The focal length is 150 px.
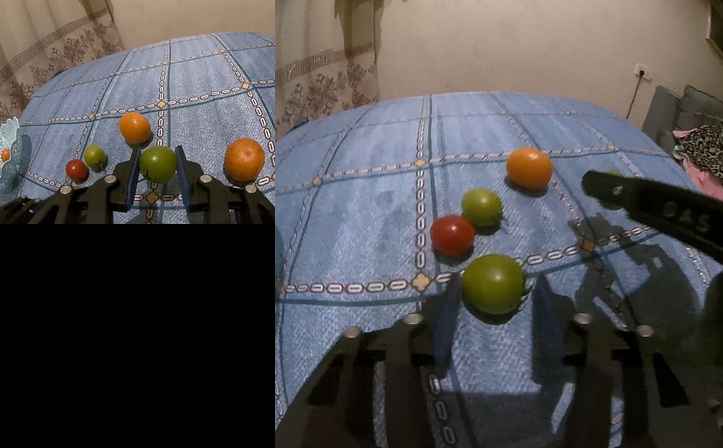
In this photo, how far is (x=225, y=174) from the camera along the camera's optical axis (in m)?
0.116

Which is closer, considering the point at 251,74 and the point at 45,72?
the point at 251,74

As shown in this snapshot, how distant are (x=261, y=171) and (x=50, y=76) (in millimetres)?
780

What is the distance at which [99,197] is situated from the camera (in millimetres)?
65

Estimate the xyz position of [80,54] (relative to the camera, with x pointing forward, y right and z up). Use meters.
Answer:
(0.709, -0.305, 0.295)

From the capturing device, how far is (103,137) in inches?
8.48

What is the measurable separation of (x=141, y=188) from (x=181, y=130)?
0.083 m

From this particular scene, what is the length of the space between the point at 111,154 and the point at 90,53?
2.582 feet

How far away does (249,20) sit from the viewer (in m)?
0.658

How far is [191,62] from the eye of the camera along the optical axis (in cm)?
27.0

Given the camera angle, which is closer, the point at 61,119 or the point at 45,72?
the point at 61,119

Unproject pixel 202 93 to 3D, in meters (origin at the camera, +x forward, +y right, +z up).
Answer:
(0.201, 0.093, 0.027)

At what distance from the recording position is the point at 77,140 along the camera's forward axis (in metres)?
0.231

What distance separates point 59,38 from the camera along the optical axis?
59.8cm

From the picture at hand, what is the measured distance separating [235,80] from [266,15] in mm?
1018

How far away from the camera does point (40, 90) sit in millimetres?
487

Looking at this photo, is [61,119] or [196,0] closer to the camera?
[61,119]

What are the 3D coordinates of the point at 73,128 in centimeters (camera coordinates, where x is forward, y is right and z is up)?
(25.7, -11.8, -2.9)

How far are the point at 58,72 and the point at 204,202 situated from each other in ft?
2.259

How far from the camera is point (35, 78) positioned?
512 millimetres

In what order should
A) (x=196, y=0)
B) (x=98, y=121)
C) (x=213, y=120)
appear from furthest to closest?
(x=196, y=0), (x=98, y=121), (x=213, y=120)

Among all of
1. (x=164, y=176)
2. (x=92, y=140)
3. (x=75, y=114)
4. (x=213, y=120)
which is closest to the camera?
(x=164, y=176)

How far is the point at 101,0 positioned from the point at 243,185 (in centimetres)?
117.9
